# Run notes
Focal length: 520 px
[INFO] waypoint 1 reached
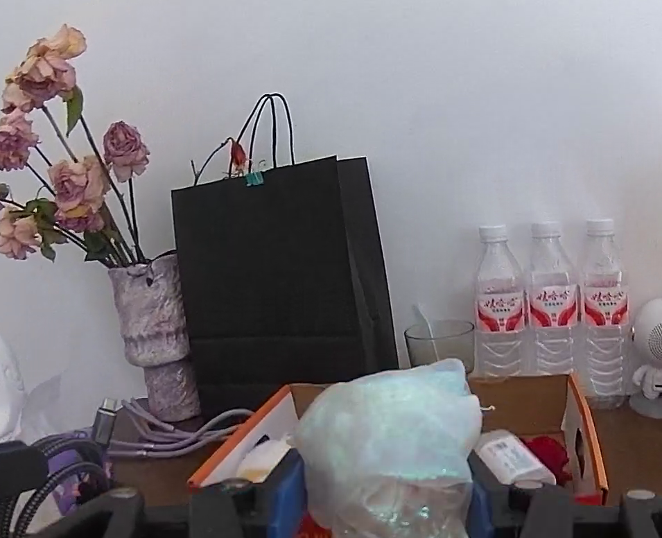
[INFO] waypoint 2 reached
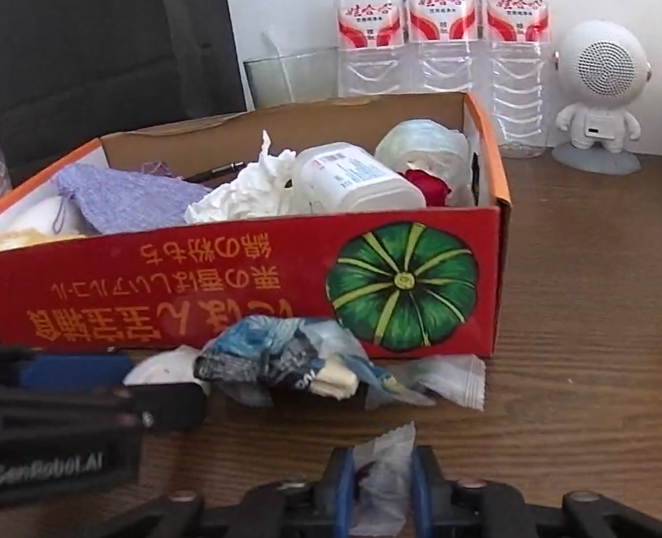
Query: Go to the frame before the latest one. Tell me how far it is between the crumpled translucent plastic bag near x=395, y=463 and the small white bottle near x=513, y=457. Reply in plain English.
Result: As the crow flies, the crumpled translucent plastic bag near x=395, y=463 to the small white bottle near x=513, y=457 is 295 mm.
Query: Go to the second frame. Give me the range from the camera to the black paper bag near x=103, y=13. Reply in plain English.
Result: From where the picture was taken, the black paper bag near x=103, y=13 is about 387 mm away.
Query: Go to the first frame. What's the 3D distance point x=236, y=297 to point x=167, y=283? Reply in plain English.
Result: In the real scene, point x=236, y=297 and point x=167, y=283 are separated by 125 mm, point to point.
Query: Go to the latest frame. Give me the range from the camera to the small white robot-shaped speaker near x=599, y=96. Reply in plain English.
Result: The camera sees the small white robot-shaped speaker near x=599, y=96 at a depth of 373 mm.
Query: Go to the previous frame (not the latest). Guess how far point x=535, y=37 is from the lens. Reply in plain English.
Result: In camera coordinates, point x=535, y=37 has a depth of 547 mm.
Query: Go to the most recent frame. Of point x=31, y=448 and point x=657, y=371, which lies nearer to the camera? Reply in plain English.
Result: Of point x=31, y=448 and point x=657, y=371, the camera is closer to point x=31, y=448.
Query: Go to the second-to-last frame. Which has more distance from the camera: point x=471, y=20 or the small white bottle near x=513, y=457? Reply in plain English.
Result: Of the small white bottle near x=513, y=457 and point x=471, y=20, the one with the larger depth is point x=471, y=20.
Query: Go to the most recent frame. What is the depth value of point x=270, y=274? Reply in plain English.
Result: Point x=270, y=274 sits 203 mm from the camera.
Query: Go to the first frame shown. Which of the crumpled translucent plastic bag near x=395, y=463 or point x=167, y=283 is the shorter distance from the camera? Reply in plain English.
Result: Between the crumpled translucent plastic bag near x=395, y=463 and point x=167, y=283, the one more in the foreground is the crumpled translucent plastic bag near x=395, y=463.
